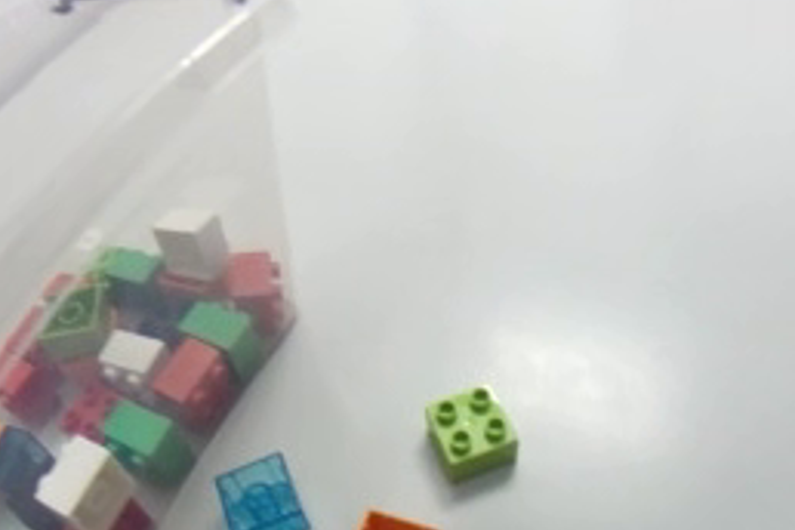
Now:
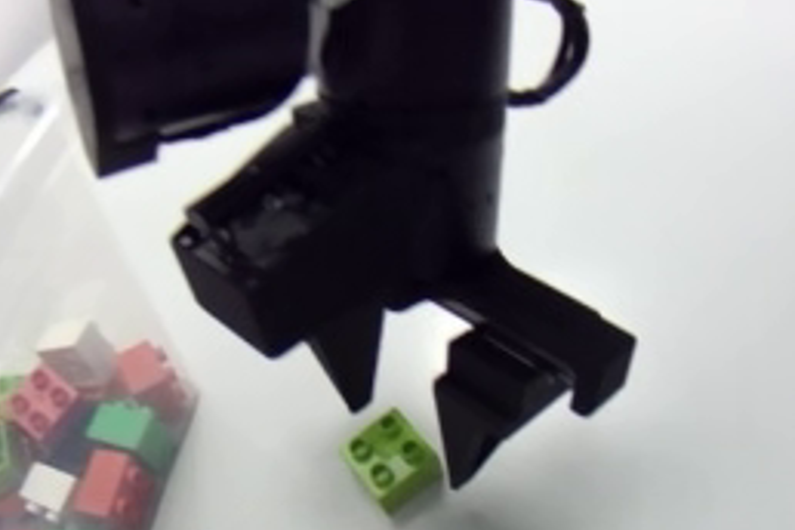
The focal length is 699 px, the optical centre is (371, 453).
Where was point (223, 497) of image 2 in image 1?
[298, 420]
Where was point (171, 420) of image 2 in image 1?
[264, 334]
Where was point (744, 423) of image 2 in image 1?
out of view
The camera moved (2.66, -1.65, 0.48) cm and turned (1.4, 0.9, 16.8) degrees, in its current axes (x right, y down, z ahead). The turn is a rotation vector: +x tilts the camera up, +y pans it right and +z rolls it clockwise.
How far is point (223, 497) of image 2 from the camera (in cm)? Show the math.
Same point in image 1: (298, 420)
Lens distortion: small
Without the rotation = (298, 420) rotated by (-1.4, -0.9, -16.8) degrees = (283, 461)
Disparity in x = 283 - 223 = 60 px
Pixels from centre = 283 - 371 = -88 px
Depth = (focal length × move right - pixels from centre × move ahead) / disparity = (699 × 2.66 - (-88) × 0.48) / 60 = (1859.34 - (-42.24)) / 60 = 1901.58 / 60 = 31.7 cm
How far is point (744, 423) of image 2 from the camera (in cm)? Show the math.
Same point in image 1: out of view, so can't triangulate
Depth ≈ 27.7 cm
